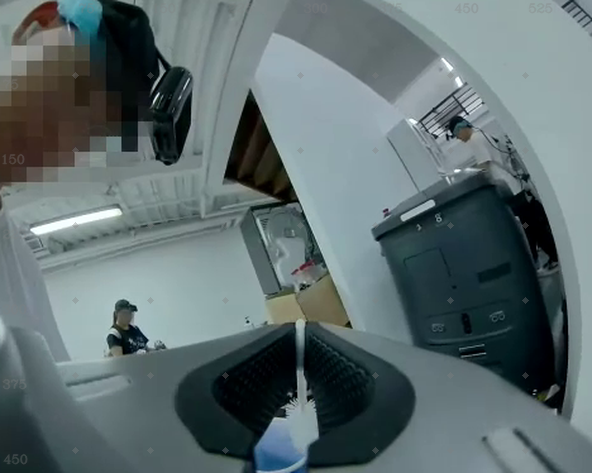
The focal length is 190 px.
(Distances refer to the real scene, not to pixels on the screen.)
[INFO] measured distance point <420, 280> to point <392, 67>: 480.0cm.
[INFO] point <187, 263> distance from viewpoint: 299.1cm.
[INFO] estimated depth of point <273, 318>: 119.3cm.
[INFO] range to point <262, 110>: 107.8cm.
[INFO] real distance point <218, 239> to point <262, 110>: 268.4cm.
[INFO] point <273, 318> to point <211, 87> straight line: 174.2cm.
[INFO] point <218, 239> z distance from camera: 333.2cm.
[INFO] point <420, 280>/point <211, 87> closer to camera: Point <420, 280>.
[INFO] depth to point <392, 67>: 304.3cm.
